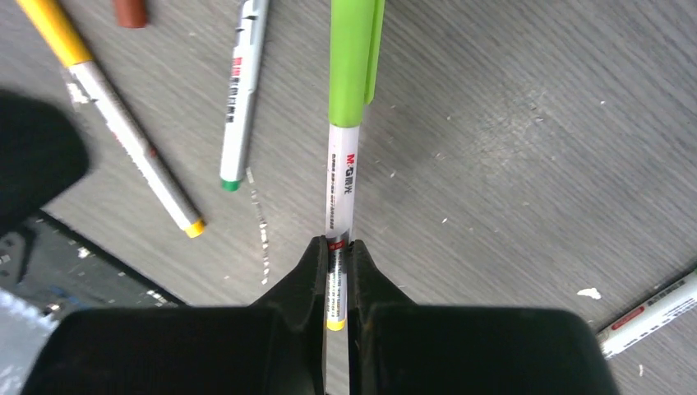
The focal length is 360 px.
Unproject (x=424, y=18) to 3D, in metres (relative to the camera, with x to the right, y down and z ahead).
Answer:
(0.030, -0.068, 0.132)

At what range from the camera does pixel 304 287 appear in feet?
0.293

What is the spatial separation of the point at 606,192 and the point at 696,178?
3.1 centimetres

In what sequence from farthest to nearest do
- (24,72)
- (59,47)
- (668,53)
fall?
(24,72) → (59,47) → (668,53)

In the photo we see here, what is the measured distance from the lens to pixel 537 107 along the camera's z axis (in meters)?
0.139

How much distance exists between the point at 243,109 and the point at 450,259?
125 millimetres

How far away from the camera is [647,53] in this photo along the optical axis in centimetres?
12.3

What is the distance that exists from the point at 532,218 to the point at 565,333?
0.147 meters

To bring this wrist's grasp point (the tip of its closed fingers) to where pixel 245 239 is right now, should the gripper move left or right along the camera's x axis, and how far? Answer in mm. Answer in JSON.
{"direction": "left", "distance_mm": 55}

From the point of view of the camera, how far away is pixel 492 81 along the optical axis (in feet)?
0.452

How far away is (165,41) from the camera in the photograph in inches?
6.18

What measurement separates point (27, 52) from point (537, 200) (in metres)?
0.256

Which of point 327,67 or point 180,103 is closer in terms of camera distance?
point 327,67

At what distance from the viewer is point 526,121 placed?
0.468ft

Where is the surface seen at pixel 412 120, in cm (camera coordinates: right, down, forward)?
(2.9, -3.5, 15.2)

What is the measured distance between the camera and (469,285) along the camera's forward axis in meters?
0.191

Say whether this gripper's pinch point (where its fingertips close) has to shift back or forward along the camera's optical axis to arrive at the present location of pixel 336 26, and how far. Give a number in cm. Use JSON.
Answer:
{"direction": "back", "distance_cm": 5.2}

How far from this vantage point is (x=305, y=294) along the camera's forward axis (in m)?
0.085

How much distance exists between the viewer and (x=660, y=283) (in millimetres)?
166

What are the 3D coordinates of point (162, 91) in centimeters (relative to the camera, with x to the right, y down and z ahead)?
(-8.8, -5.3, 17.0)

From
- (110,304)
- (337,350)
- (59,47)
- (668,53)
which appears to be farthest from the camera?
(110,304)

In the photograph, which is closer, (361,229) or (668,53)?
(668,53)

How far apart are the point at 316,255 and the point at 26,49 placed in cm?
18.4

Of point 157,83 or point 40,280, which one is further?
point 40,280

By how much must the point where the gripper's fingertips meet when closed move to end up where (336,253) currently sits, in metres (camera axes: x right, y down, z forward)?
(0.000, -0.001, -0.029)

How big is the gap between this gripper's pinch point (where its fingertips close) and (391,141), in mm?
52

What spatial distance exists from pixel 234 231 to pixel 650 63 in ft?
0.662
